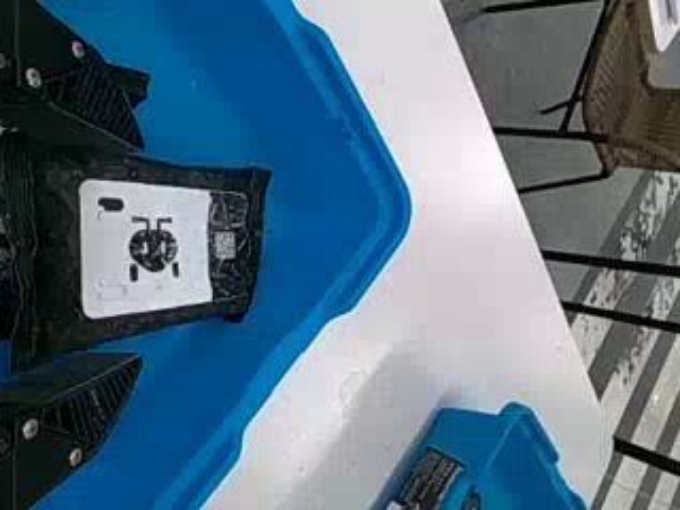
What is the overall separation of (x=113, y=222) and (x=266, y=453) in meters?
0.21

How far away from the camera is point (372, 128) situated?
0.786 feet

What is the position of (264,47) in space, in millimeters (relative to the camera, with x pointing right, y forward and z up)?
(-37, 220, 101)

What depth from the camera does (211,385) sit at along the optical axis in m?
0.23

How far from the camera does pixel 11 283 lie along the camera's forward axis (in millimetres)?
174

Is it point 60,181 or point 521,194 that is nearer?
point 60,181

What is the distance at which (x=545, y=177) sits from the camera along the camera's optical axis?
83.60 inches

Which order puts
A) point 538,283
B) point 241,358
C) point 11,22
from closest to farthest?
point 11,22, point 241,358, point 538,283

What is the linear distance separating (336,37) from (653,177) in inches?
129.92

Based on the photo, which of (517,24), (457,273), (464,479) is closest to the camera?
(464,479)

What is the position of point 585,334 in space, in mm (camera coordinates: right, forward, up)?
(1316, 2590, -430)

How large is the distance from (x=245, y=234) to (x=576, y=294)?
2549mm

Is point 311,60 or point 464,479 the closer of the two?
point 311,60

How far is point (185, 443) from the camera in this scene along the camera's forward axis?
209 mm

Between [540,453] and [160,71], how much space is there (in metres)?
0.45

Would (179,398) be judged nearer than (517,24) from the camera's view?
Yes

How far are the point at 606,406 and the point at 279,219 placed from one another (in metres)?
3.25

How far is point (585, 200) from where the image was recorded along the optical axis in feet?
7.92

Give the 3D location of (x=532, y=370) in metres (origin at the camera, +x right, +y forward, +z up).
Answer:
(0.224, 0.559, -0.136)

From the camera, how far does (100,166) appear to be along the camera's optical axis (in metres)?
0.18

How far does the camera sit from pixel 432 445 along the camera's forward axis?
1.363 ft

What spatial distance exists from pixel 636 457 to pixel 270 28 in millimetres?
2026

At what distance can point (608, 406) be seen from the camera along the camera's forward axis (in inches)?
116.10
